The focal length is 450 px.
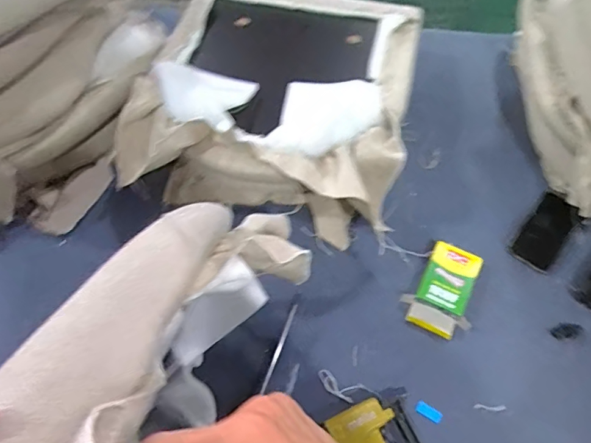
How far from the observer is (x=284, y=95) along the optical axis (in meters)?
0.752

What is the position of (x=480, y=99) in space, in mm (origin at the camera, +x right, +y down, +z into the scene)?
(391, -259, 915)

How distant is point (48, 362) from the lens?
9.13 inches

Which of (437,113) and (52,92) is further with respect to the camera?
(437,113)

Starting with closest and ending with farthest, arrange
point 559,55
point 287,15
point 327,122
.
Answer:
point 327,122, point 559,55, point 287,15

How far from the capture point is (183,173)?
33.84 inches

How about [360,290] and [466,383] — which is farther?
[360,290]

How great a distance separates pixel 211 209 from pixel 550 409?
0.561 m

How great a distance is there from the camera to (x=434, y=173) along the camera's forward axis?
2.728ft

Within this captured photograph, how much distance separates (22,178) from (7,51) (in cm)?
25.0

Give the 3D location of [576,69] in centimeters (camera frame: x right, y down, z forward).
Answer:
(47.7, -25.9, 72.0)

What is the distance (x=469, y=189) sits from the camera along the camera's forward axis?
0.824 m

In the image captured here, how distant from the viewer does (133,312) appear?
0.905 feet

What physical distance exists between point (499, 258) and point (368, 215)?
0.893ft

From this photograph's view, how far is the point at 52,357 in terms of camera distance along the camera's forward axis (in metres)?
0.234

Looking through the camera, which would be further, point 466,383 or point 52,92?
point 52,92

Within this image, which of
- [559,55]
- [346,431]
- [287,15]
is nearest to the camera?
[346,431]

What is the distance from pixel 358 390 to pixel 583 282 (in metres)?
0.412

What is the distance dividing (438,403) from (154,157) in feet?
1.871

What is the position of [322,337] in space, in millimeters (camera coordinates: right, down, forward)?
(44, 181, 701)

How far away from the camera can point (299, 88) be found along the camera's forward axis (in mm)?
744

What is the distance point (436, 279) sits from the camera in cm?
69.9

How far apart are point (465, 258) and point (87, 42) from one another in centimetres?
71.9
